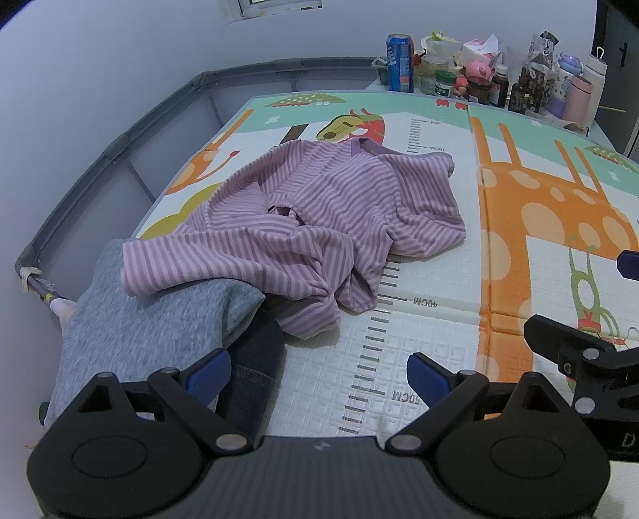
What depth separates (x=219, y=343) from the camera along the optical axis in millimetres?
206

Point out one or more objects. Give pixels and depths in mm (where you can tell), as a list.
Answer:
- grey garment (151,319): 218 mm
- cartoon play mat (538,208): 348 mm
- blue can (399,60)
- crumpled purple-and-pink striped shirt (303,223)
- grey padded rail (119,144): 1010 mm

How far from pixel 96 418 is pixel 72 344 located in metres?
0.27

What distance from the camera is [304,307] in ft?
0.89

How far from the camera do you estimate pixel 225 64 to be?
130.1 cm

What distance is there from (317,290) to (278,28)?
1.54m

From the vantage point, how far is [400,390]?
262 millimetres

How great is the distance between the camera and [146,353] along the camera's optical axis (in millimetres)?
204

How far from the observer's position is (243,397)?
0.730 feet

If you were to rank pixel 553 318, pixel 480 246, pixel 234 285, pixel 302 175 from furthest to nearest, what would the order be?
pixel 302 175, pixel 480 246, pixel 553 318, pixel 234 285

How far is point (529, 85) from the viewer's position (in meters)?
0.45

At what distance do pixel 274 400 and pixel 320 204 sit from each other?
0.22 m

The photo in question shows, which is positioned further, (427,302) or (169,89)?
(169,89)

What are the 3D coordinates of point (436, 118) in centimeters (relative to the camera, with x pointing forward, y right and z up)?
(52.3, 24.1, 33.3)

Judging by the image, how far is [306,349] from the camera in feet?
0.99

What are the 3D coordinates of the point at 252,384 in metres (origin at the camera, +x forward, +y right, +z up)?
(0.228, -0.055, -0.086)

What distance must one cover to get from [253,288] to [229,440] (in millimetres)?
174

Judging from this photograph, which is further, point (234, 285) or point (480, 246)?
point (480, 246)
